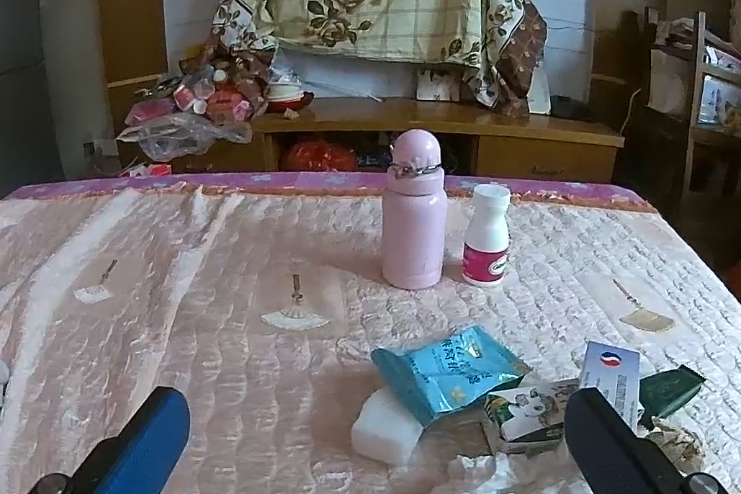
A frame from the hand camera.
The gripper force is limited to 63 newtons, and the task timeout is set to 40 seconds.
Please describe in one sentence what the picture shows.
Two bottles, some packets and a white block rest on a quilted cover between two gripper jaws, with a wooden cabinet and assorted household items in the background.

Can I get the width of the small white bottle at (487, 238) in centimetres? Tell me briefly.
Somewhere near 4.9cm.

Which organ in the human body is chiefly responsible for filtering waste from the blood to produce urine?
The kidney

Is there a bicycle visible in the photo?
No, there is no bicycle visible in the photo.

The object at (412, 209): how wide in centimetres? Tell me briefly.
About 6.7cm.

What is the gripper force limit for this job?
63 newtons

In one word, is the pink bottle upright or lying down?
Upright

